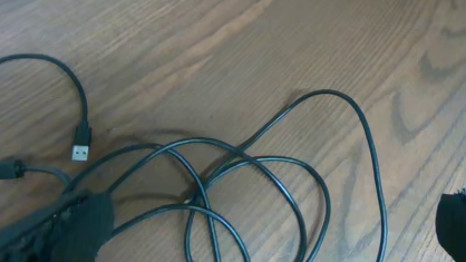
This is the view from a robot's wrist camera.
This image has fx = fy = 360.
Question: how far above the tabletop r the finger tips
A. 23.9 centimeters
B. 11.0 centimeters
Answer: A

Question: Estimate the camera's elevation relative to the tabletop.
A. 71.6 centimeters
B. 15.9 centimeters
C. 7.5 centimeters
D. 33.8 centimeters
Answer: D

